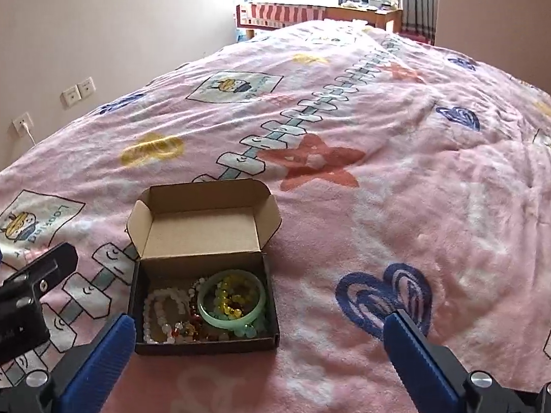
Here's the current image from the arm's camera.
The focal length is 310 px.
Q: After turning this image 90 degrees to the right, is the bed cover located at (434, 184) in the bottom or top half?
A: bottom
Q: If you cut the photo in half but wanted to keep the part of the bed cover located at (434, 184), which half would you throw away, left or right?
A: left
